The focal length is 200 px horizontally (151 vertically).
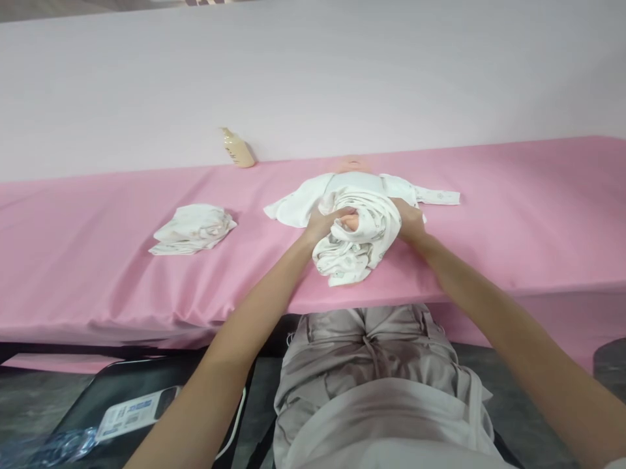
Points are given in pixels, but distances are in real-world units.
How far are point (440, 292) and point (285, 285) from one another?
24.1 cm

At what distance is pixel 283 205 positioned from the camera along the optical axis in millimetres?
525

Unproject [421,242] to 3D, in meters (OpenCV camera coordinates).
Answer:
(0.181, 0.017, 0.313)

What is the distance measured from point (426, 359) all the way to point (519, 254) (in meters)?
0.30

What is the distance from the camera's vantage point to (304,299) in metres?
0.33

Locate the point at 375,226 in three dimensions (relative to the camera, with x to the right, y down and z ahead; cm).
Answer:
(8.0, -1.4, 25.1)

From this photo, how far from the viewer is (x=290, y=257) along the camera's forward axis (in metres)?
0.33

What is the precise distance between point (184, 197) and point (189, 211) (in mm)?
225

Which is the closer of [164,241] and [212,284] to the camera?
[212,284]

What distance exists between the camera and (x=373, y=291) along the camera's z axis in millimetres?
313

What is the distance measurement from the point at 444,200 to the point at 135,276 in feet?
2.30

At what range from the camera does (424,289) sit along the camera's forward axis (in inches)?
11.69

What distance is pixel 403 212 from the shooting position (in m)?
0.31

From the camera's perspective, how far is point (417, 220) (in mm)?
306

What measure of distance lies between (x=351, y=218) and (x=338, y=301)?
17.5 centimetres

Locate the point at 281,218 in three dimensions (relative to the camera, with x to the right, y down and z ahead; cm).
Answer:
(-7.3, -5.3, 52.4)

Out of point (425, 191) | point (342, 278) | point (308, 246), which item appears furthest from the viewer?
point (425, 191)

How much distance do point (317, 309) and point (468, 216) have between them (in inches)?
16.41

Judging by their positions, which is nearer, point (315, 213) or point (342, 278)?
point (342, 278)

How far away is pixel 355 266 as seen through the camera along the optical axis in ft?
1.02

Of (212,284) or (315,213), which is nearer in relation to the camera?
(315,213)

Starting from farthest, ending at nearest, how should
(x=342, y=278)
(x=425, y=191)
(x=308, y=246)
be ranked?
1. (x=425, y=191)
2. (x=308, y=246)
3. (x=342, y=278)

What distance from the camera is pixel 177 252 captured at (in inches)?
19.60
